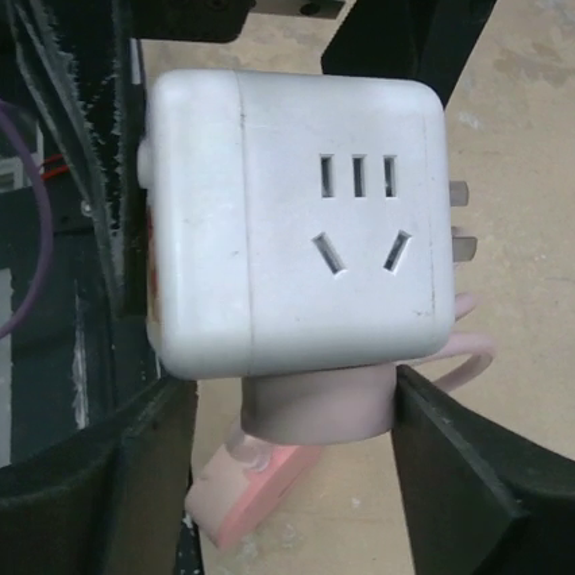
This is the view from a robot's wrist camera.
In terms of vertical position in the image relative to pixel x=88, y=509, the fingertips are further up.
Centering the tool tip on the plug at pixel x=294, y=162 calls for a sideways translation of 0.1 centimeters right.
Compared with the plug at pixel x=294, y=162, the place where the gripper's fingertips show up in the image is lower.
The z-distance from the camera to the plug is 10.7 centimeters.
